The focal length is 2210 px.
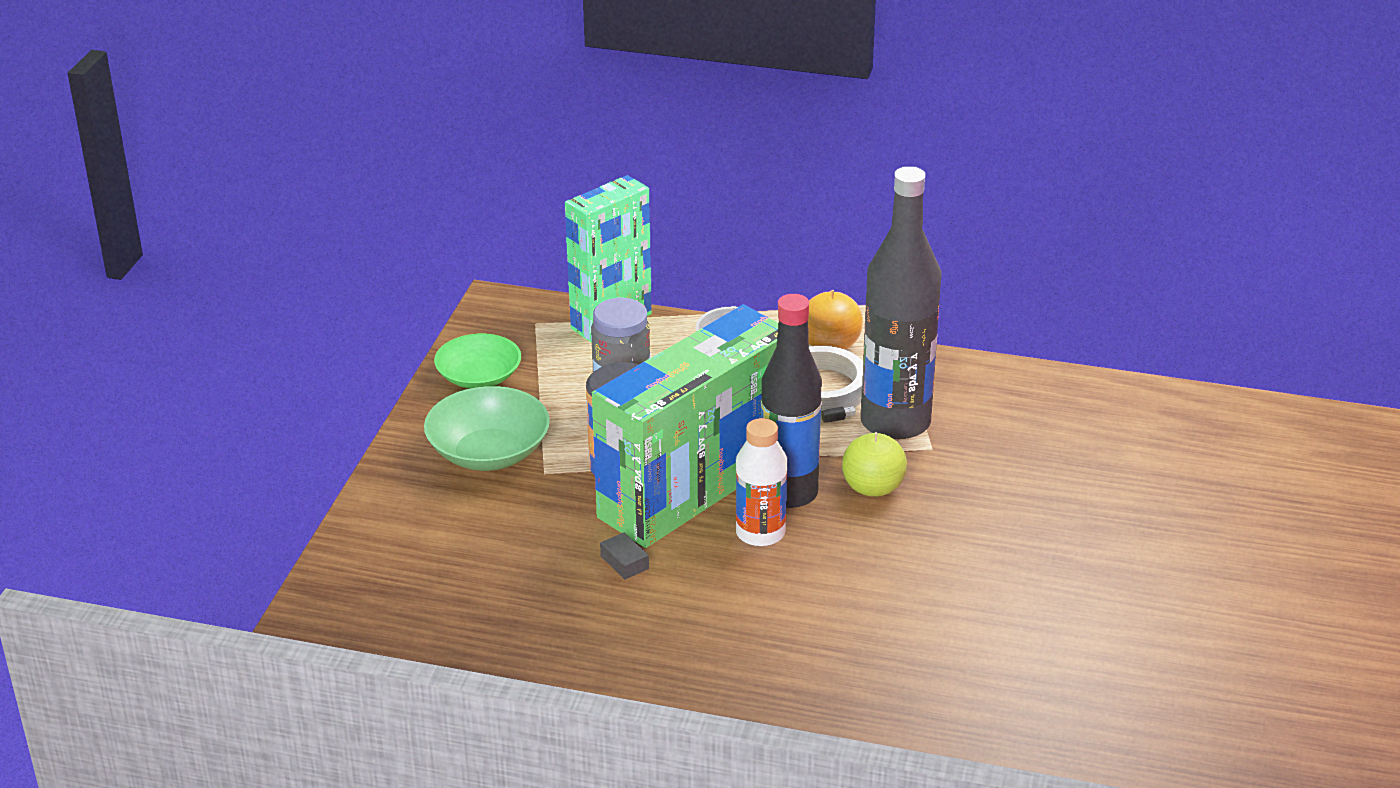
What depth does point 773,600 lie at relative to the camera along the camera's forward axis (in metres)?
2.138

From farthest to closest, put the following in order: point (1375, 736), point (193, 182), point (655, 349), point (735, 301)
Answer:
point (193, 182) > point (735, 301) > point (655, 349) > point (1375, 736)

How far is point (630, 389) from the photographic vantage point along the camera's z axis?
7.053ft

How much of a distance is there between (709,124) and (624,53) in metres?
0.390

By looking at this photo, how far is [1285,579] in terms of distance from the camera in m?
2.160

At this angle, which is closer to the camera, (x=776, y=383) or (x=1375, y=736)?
(x=1375, y=736)

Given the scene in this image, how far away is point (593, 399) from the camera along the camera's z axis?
7.057ft

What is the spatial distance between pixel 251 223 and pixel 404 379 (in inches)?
26.12

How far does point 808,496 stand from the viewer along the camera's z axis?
7.393 feet

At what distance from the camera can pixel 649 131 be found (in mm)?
4806

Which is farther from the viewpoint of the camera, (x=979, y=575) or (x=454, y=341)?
(x=454, y=341)

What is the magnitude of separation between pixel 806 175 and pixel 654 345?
2216 mm

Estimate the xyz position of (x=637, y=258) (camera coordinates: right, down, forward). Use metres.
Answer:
(-0.070, -0.152, 2.480)

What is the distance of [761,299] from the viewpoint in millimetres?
4267

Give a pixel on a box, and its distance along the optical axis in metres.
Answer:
[607, 249], 2.441 metres

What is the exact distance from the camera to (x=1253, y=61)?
16.593 feet

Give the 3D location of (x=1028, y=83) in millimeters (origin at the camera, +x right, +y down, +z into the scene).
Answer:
(739, -698, 4976)

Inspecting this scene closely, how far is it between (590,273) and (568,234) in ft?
0.162
